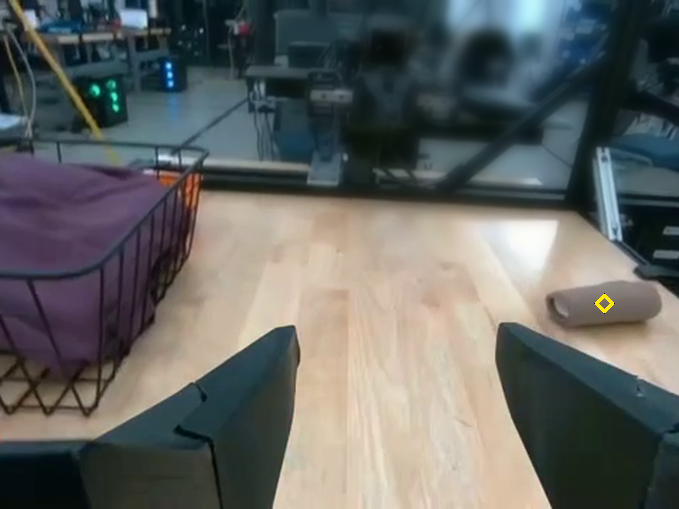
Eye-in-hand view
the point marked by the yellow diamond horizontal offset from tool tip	Right by 0.23 meters
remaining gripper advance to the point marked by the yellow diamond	0.30 meters
